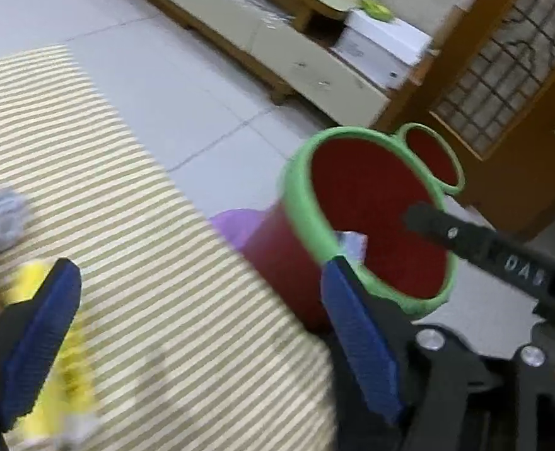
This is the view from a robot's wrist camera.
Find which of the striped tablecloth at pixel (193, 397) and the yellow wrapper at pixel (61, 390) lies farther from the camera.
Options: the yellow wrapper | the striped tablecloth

the striped tablecloth

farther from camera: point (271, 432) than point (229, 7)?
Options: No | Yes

No

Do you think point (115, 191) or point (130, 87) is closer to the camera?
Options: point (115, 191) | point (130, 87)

point (115, 191)

